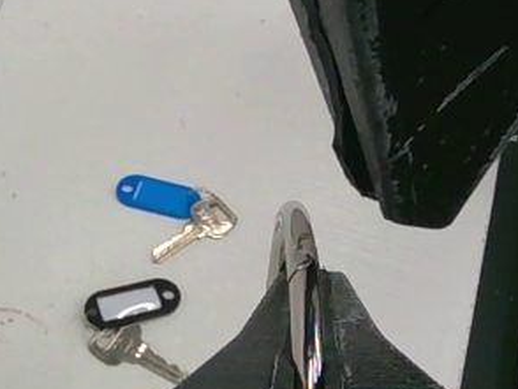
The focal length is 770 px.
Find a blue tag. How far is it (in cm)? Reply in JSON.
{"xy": [152, 196], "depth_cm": 42.9}
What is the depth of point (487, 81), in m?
0.102
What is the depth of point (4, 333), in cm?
36.8
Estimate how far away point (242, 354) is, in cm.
10.1
